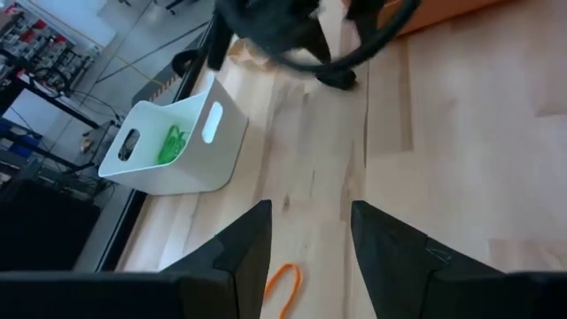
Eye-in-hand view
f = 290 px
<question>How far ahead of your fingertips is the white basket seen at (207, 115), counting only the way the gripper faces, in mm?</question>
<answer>247mm forward.</answer>
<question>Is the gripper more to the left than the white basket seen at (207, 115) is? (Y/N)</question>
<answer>N</answer>
